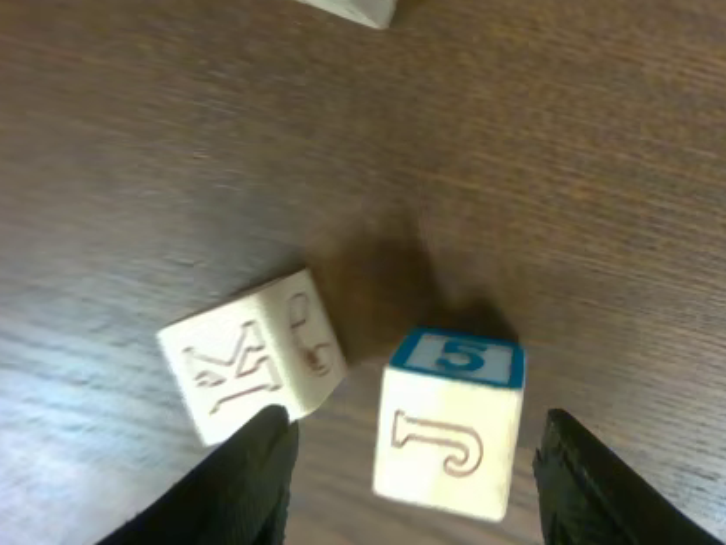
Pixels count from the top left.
tool tip to the block seen at column 454, row 378: 3 centimeters.
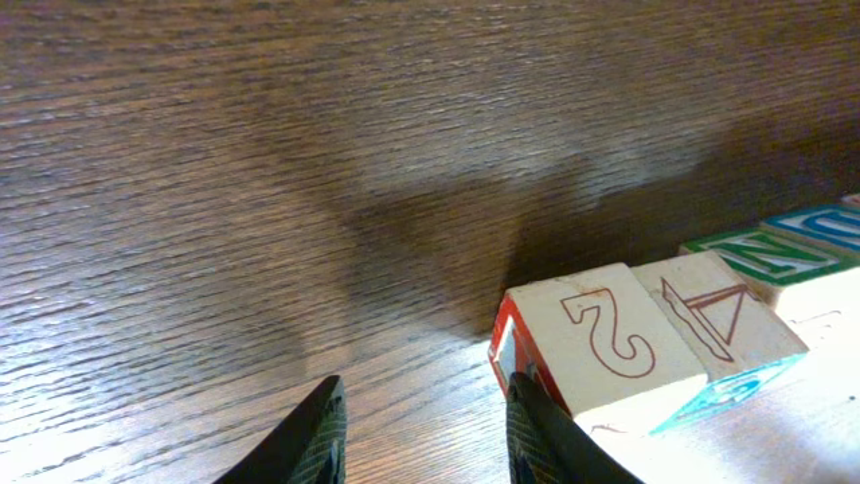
tool tip to the block seen at column 586, row 335: 4 centimeters.
